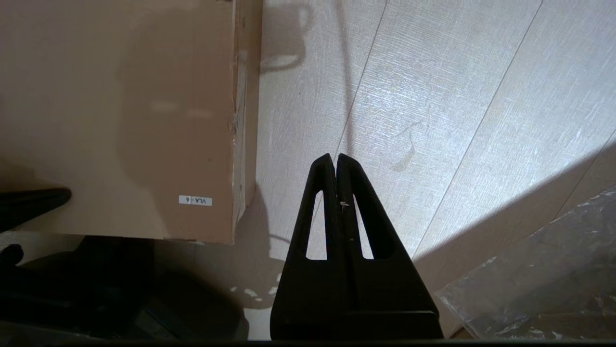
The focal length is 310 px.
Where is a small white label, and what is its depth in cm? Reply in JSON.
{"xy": [195, 200], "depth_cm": 37.9}
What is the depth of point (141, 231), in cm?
39.2
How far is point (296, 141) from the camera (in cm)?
50.5
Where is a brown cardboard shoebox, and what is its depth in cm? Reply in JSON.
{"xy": [121, 97], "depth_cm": 34.4}
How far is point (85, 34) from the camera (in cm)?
32.4
